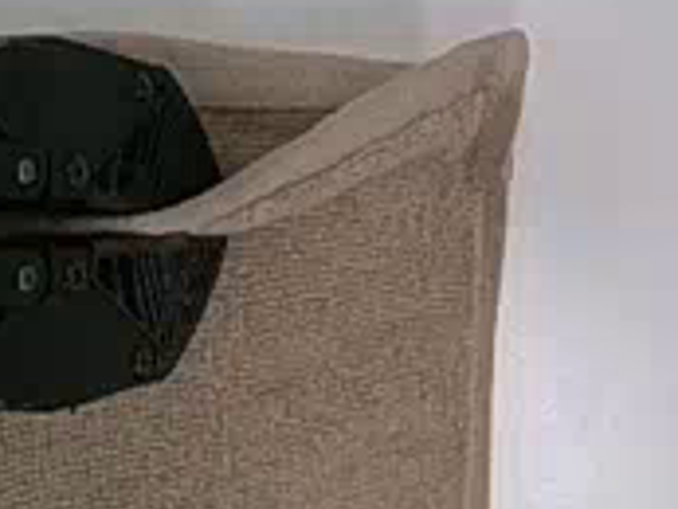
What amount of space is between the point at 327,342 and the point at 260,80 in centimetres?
7.1

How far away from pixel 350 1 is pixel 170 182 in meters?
0.071

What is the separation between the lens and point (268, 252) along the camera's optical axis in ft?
0.714

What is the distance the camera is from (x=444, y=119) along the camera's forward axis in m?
0.215

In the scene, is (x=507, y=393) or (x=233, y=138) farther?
(x=507, y=393)

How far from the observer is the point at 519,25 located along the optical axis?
0.783ft

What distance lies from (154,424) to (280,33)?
9.9 cm

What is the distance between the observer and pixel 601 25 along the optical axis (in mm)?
249

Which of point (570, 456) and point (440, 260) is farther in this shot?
point (570, 456)

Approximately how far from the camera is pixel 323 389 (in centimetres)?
23.3

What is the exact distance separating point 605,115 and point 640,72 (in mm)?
20

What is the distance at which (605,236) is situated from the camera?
0.269m

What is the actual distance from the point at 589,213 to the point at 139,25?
145mm

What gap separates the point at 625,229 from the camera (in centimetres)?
27.2

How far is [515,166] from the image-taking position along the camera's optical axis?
24.9 cm

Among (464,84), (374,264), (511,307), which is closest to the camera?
(464,84)

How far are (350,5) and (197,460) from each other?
0.120 m

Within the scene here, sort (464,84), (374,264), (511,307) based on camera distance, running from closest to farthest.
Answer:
(464,84)
(374,264)
(511,307)

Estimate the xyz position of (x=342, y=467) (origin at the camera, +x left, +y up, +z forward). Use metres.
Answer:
(-0.002, -0.059, 0.241)

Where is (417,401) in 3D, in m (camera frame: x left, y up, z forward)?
(-0.023, -0.042, 0.246)

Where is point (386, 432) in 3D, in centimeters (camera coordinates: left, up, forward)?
(-1.4, -5.0, 24.4)

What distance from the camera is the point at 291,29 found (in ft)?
0.703

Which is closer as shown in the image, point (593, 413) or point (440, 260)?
point (440, 260)
